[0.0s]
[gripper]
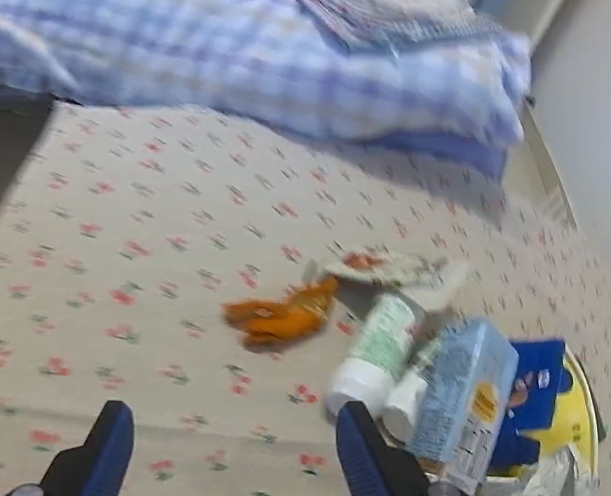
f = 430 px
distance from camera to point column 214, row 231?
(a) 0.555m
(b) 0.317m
(b)
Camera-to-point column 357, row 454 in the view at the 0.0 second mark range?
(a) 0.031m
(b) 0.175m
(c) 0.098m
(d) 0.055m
(c)
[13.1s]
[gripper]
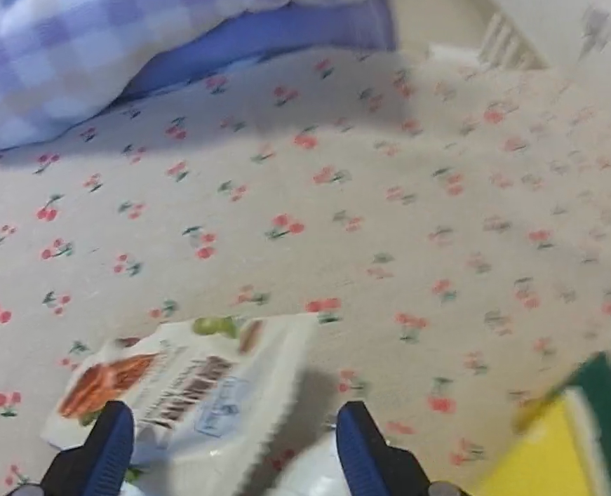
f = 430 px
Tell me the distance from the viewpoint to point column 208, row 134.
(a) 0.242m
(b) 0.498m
(a)
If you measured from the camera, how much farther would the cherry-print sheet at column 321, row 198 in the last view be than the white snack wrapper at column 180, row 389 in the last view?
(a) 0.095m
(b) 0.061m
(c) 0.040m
(a)
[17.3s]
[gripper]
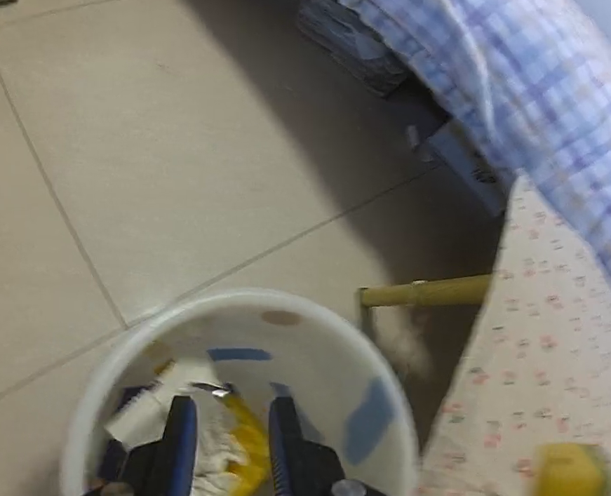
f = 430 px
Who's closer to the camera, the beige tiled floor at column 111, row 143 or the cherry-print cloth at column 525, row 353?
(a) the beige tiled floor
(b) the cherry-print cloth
(b)
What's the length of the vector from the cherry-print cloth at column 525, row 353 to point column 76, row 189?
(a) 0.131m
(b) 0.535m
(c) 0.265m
(b)
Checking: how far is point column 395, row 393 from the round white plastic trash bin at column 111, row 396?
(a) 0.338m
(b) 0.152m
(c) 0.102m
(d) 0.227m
(b)
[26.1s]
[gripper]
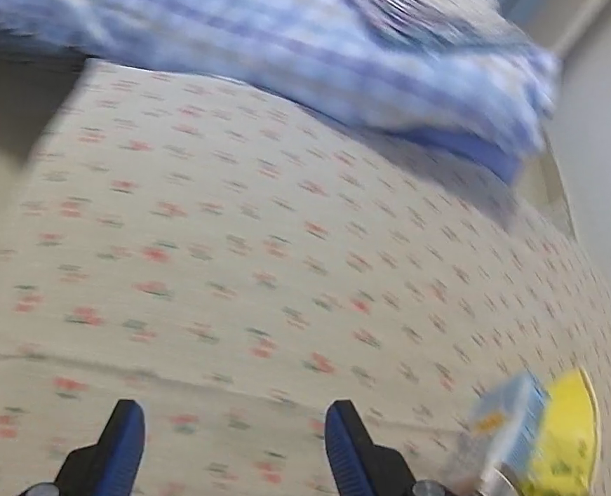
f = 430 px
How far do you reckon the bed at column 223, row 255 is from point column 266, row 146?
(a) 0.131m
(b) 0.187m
(a)
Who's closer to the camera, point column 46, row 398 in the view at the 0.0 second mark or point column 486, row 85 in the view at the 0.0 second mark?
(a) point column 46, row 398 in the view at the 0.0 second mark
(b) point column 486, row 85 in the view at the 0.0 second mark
(a)
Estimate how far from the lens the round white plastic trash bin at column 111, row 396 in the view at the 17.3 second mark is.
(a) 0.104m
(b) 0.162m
(b)
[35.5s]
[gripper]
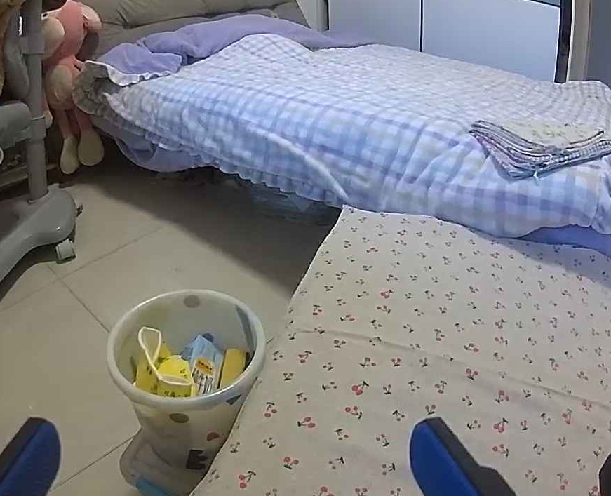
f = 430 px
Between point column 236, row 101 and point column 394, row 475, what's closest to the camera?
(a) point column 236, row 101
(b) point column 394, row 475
(b)
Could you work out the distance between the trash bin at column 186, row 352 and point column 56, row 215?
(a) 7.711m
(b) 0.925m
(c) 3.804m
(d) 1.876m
(b)
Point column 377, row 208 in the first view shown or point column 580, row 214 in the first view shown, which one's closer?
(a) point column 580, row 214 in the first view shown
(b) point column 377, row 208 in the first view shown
(b)
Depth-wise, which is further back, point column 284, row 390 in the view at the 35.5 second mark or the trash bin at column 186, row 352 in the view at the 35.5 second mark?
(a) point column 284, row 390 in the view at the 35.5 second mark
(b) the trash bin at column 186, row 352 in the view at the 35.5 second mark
(b)
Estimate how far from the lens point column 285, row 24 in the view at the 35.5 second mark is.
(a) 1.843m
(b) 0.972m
(a)
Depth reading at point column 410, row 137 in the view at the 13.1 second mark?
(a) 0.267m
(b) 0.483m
(a)
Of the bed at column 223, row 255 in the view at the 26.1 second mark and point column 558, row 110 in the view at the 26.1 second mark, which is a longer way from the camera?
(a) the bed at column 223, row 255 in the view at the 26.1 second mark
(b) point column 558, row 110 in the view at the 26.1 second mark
(b)
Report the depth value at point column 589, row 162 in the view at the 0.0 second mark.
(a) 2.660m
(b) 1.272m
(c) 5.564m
(b)
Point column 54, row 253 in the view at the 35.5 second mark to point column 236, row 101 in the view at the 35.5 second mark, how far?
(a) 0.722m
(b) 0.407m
(a)
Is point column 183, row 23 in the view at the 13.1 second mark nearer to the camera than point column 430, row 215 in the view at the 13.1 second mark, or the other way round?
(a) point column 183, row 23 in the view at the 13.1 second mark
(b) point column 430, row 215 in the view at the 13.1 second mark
(a)
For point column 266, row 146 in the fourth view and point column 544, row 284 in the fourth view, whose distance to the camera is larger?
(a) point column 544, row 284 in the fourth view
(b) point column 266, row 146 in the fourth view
(a)
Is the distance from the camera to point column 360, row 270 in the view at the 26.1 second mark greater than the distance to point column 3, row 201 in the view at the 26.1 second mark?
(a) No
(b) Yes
(a)
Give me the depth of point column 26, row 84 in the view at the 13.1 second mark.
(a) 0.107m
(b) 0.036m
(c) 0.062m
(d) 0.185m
(d)
